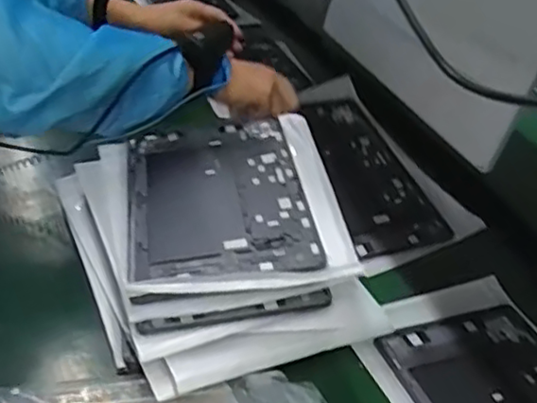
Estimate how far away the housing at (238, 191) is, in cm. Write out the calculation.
Opposite edges: (129, 253), (326, 254)
Physical size ≈ 19.5 cm
Size in the image = √((326 − 129)² + (254 − 253)²) = 197 px
Focal length ≈ 640 px
Depth = focal length × physical size / size in the image = 640 × 19.5 / 197 = 63.4 cm
